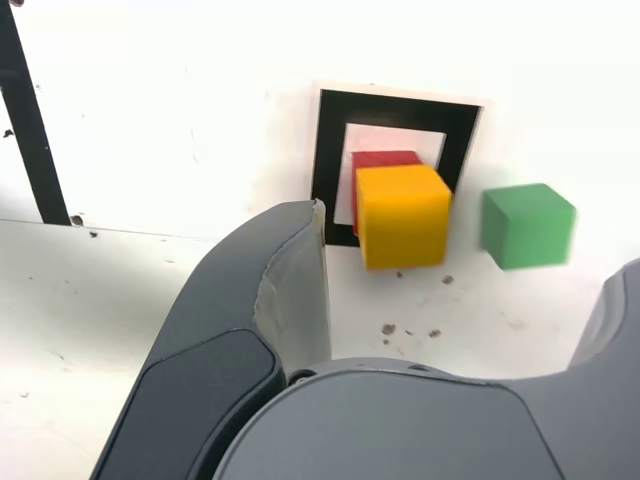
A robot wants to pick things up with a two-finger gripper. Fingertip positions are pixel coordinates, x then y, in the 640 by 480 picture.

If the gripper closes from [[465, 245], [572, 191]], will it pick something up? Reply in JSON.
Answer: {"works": true}

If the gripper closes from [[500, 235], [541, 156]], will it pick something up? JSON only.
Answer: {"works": false, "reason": "finger_hits_object"}

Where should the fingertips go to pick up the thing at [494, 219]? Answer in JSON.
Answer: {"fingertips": [[466, 250], [572, 184]]}

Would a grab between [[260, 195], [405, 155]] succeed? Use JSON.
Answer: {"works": false, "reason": "finger_hits_object"}

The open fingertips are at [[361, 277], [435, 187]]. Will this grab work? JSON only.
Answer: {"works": false, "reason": "finger_hits_object"}

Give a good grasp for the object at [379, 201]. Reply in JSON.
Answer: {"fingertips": [[338, 210], [454, 201]]}

